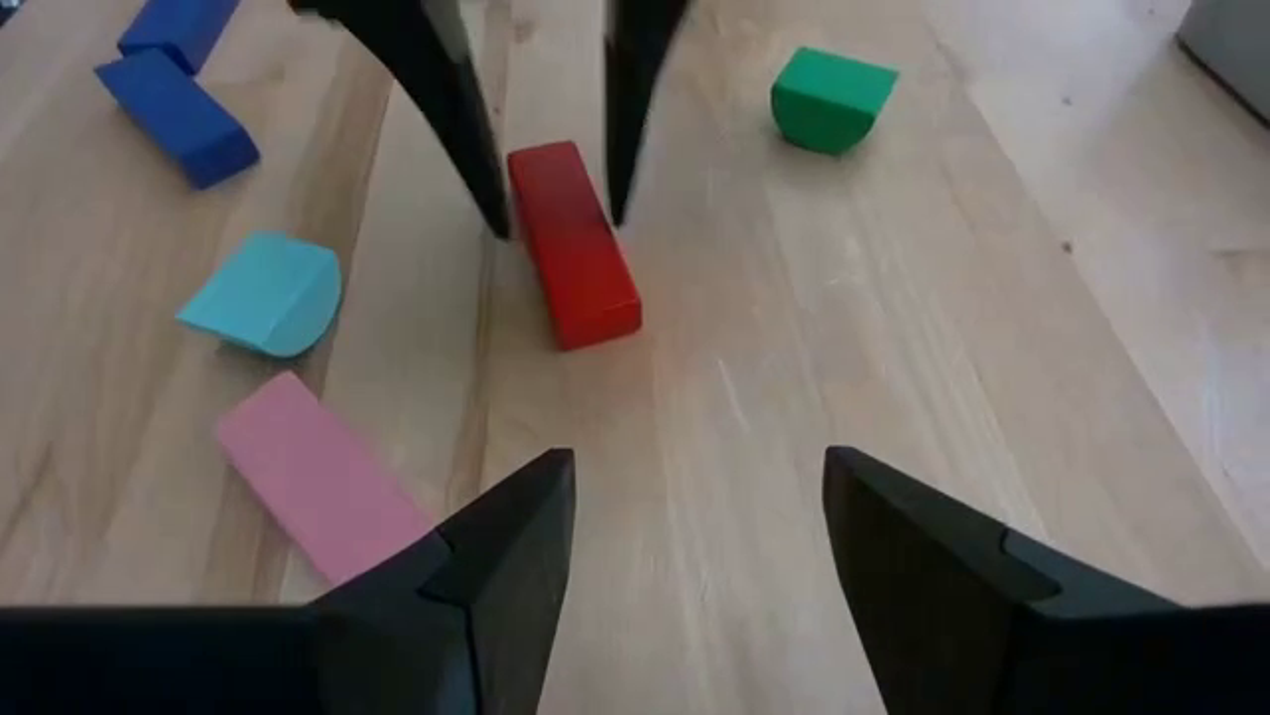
Q1. At a constant speed, which of the blue block seen at (187, 122) or the pink bar would the camera reach later if heading straight for it?
A1. the blue block

Q2. If the picture were reflected across its vertical centre line, is the red block seen at (588, 286) then to the right or left of the blue block seen at (187, 122)?
A2. left

Q3. From the camera, which is not to the right of the other, the pink bar or the red block seen at (588, 286)?
A3. the pink bar

Q4. Which of the pink bar or the red block seen at (588, 286) has the larger y coordinate if y increases downward in the image?
A4. the pink bar

Q5. To approach the cyan block seen at (266, 304), should a gripper at the image's centre head right or left in the picture?
A5. left

Q6. A robot must reject the incorrect claim about distance to the camera. Which does it reject: the blue block seen at (187, 122) is nearer or the pink bar is nearer?
A6. the blue block is nearer

